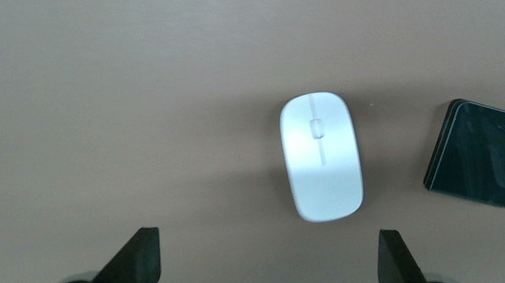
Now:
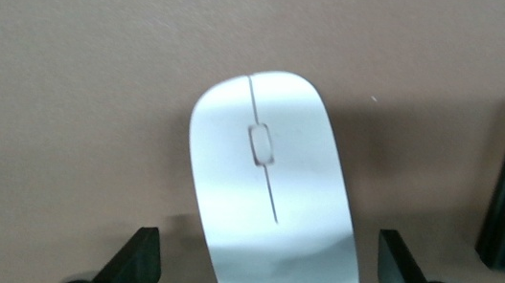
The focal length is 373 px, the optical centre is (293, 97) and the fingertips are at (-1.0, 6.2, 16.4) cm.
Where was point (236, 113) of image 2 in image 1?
[304, 113]
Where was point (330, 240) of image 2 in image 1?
[349, 170]
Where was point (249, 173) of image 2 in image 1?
[310, 142]
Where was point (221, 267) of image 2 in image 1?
[298, 180]
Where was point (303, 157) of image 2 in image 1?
[337, 134]
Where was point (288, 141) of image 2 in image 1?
[330, 127]
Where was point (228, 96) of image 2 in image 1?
[300, 104]
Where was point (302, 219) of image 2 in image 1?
[336, 161]
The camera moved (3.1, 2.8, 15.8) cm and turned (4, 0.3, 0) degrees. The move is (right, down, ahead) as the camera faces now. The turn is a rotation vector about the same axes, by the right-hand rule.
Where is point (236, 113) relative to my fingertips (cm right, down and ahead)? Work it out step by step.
Same point in image 1: (304, 113)
Lens distortion: small
Without the rotation = (304, 113) rotated by (-4, -0.3, 0) degrees = (302, 139)
Disparity in x = 302 - 236 = 66 px
Pixels from centre = 302 - 293 = 9 px
Depth = (focal length * move right - pixels from centre * move ahead) / disparity = (373 * 3.1 - 9 * 15.8) / 66 = (1156.3 - 142.2) / 66 = 1014.1 / 66 = 15.4 cm
Right of the camera = (x - centre x) * depth / focal length = (236 - 293) * 15.4 / 373 = -2.4 cm
Down from the camera = (y - centre y) * depth / focal length = (113 - 97) * 15.4 / 373 = 0.7 cm
Offset = (right, down, depth) - fingertips = (-2.4, 0.7, 15.4) - (-1.0, 6.2, 16.4) = (-1.4, -5.5, -1.0) cm
If I closed now, would that point be between the fingertips? no
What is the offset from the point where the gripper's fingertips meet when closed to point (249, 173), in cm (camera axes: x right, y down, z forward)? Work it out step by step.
Same point in image 1: (310, 142)
Lens distortion: small
Without the rotation = (310, 142) rotated by (-4, -0.3, 0) degrees = (308, 169)
Disparity in x = 308 - 249 = 59 px
Pixels from centre = 308 - 293 = 15 px
Depth = (focal length * move right - pixels from centre * move ahead) / disparity = (373 * 3.1 - 15 * 15.8) / 59 = (1156.3 - 237) / 59 = 919.3 / 59 = 15.6 cm
Right of the camera = (x - centre x) * depth / focal length = (249 - 293) * 15.6 / 373 = -1.8 cm
Down from the camera = (y - centre y) * depth / focal length = (173 - 97) * 15.6 / 373 = 3.2 cm
Offset = (right, down, depth) - fingertips = (-1.8, 3.2, 15.6) - (-1.0, 6.2, 16.4) = (-0.8, -3.0, -0.8) cm
If I closed now, would that point be between the fingertips? no
